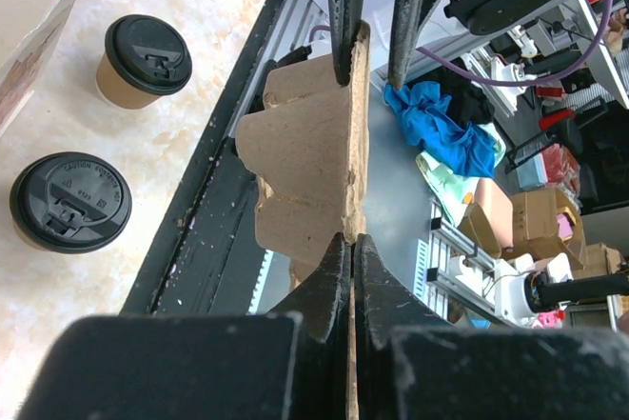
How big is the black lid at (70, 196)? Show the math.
Actual span ≈ 8.6 cm
Opposite edges: (70, 152), (70, 252)
Span in the image = 252 - 152 = 100 px
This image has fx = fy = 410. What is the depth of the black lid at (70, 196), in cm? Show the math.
Distance from the camera = focal length · actual span / span in the image = 410 · 8.6 / 100 = 35.3 cm
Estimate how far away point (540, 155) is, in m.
3.608
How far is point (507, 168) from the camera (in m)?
3.498
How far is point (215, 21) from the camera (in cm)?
63.9
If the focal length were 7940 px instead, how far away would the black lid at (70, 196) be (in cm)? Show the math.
Distance from the camera = focal length · actual span / span in the image = 7940 · 8.6 / 100 = 682.8 cm
